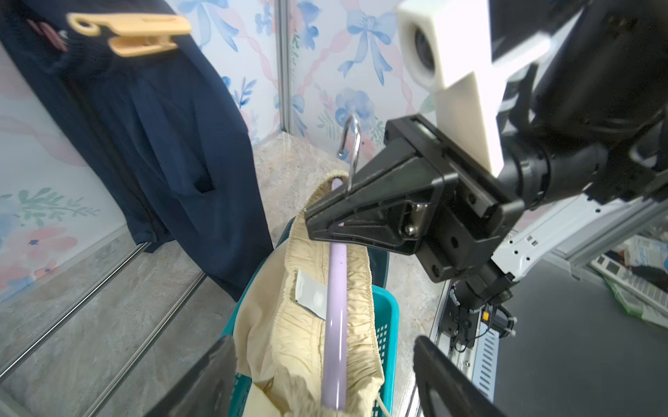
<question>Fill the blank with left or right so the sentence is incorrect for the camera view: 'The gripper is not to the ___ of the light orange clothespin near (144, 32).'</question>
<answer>right</answer>
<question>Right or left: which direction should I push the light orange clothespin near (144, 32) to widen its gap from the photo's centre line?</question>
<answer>left</answer>
